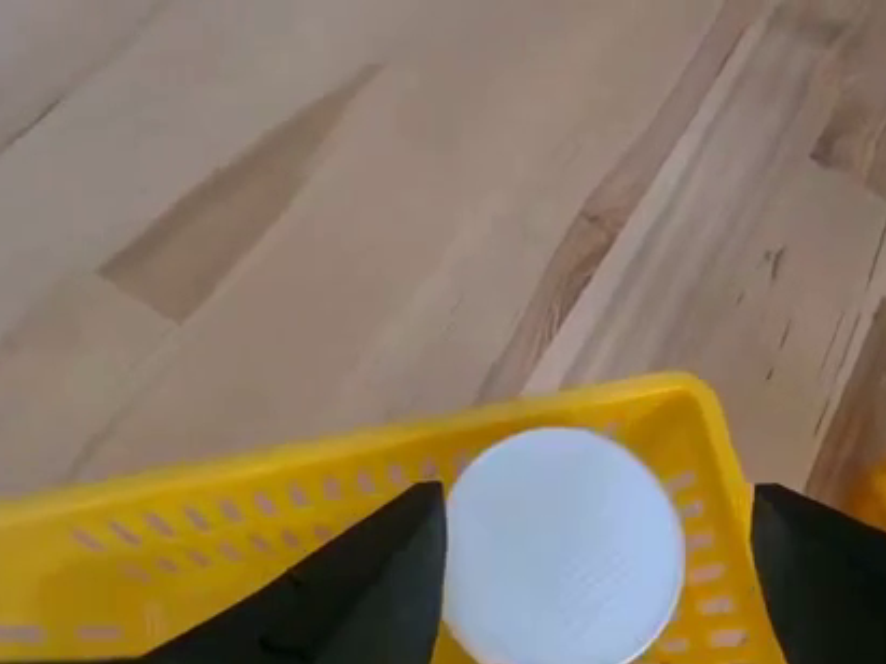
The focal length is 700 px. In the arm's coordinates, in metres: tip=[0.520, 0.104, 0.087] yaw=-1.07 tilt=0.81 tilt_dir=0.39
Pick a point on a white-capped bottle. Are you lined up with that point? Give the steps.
White-capped bottle: at (563, 548)
Spot straight below the gripper: (590, 538)
Offset right in the picture ≈ -0.005 m
Offset up in the picture ≈ -0.002 m
Picture right, in the arm's axes = (cos(yaw), sin(yaw)) = (cos(-1.07), sin(-1.07)) = (0.480, -0.877)
Picture up, in the arm's axes = (-sin(yaw), cos(yaw)) = (0.877, 0.480)
Move = offset right * picture right + offset up * picture up = -0.005 * (0.480, -0.877) + (-0.002) * (0.877, 0.480) = (-0.004, 0.003) m
Goal = tip + move = (0.520, 0.104) + (-0.004, 0.003) = (0.516, 0.107) m
Distance to move = sqrt((-0.004)^2 + 0.003^2) = 0.005 m
Lined up (within 0.02 m)? 0.005 < 0.02, so yes
